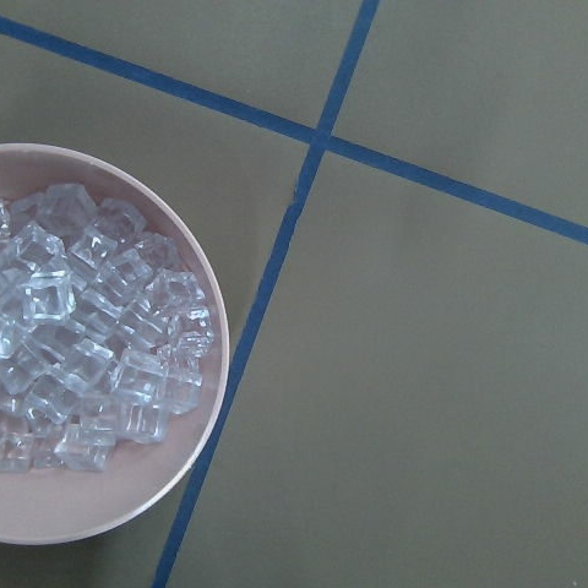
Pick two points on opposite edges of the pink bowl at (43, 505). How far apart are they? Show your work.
True span: about 20.1 cm
Edge pixels: (39, 145), (39, 543)
Span in pixels = 543 - 145 = 398 px
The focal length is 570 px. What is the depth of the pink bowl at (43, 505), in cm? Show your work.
Depth = focal length * true span / span in pixels = 570 * 20.1 / 398 = 28.8 cm
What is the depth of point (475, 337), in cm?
37.6
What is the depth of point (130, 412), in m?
0.33
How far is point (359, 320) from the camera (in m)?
0.38
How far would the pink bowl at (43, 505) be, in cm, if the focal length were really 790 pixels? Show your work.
Depth = focal length * true span / span in pixels = 790 * 20.1 / 398 = 39.9 cm
